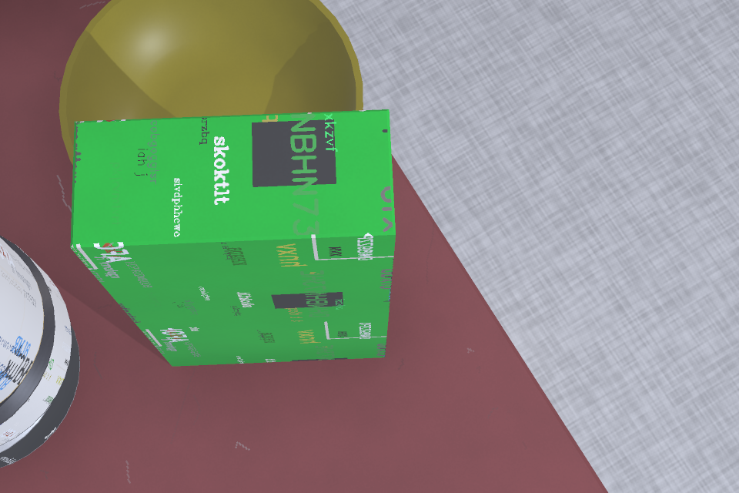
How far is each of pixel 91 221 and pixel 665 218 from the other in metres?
1.265

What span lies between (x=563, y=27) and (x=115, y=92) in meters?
1.151

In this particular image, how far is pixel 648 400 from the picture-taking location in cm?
143.5

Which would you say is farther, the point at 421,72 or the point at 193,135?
the point at 421,72

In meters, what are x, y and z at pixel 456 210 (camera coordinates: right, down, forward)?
(0.113, -0.046, 1.504)

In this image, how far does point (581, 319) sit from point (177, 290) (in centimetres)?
114.2

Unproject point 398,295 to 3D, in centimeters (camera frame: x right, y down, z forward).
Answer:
(1.3, 2.1, 50.5)

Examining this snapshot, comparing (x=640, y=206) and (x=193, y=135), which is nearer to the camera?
(x=193, y=135)

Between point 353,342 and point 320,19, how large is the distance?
14.6 cm

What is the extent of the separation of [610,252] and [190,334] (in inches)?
44.03

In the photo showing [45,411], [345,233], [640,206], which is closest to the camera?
[345,233]

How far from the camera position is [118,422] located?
0.489 meters

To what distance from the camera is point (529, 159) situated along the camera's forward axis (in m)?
1.525

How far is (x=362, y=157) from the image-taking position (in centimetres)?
33.1

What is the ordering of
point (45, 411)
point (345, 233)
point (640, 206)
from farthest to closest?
point (640, 206), point (45, 411), point (345, 233)

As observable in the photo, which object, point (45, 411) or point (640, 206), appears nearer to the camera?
point (45, 411)

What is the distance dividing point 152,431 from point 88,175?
0.187 metres

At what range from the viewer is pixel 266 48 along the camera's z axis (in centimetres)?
52.9

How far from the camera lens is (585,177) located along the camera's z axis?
4.980ft

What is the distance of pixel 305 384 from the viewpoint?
1.620ft

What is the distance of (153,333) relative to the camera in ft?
1.416

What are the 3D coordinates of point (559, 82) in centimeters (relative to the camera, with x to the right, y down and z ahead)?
(25.5, -22.1, 155.7)

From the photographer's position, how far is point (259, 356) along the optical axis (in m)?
0.482
